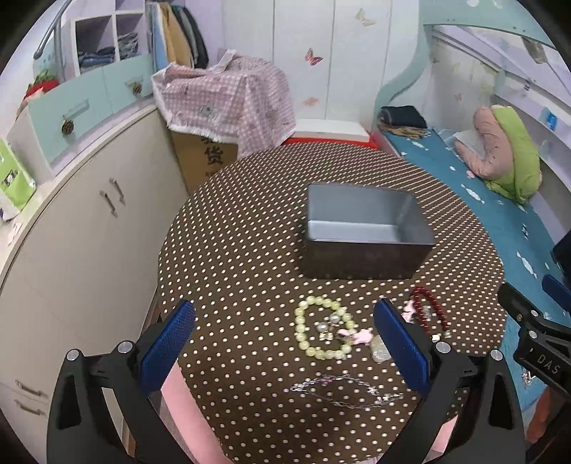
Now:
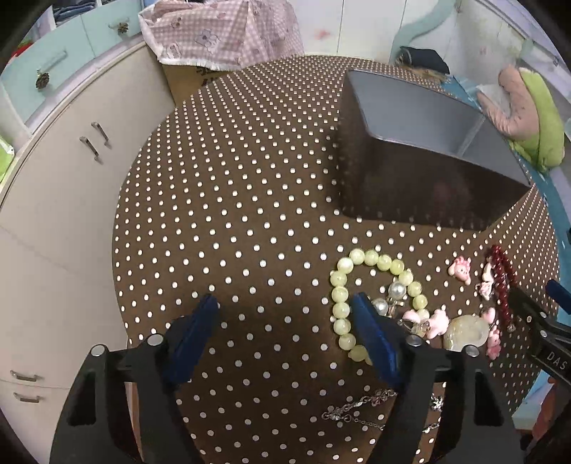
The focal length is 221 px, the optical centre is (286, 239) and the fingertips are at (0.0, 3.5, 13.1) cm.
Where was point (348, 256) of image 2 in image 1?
[305, 300]
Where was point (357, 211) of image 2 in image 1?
[312, 274]
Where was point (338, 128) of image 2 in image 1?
[303, 213]
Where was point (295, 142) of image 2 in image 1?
[275, 224]
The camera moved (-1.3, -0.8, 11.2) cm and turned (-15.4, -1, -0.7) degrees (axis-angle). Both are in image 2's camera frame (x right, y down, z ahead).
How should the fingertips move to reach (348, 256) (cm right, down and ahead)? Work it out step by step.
Same point in image 1: (305, 300)
Lens distortion: small
Corrected for the turn = (305, 300) rotated by (15.4, 1, 0.7) degrees = (308, 239)
Shift in x = 308 − 348 = -40 px
Pixels from centre = 308 − 286 = 22 px
Depth = (focal length × move right − pixels from centre × move ahead) / shift = (221 × (-1.3) − 22 × 11.2) / (-40) = (-287.3 − 246.4) / (-40) = -533.7 / (-40) = 13.3 cm
Right of the camera ≈ 3.9 cm
Down from the camera ≈ 1.1 cm
From the fingertips = (right, down, depth) − fingertips = (3.9, 1.1, 13.3) − (0.0, 3.5, 13.1) = (3.9, -2.4, 0.2) cm
Is that point where the fingertips would close? no
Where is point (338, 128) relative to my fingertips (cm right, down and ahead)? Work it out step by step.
Same point in image 1: (303, 213)
Lens distortion: too large to triangulate
Depth by eye ≈ 18.0 cm
Right of the camera ≈ 4.7 cm
Down from the camera ≈ -10.1 cm
From the fingertips = (right, down, depth) − fingertips = (4.7, -10.1, 18.0) − (0.0, 3.5, 13.1) = (4.7, -13.6, 4.9) cm
Is that point where the fingertips would close? no
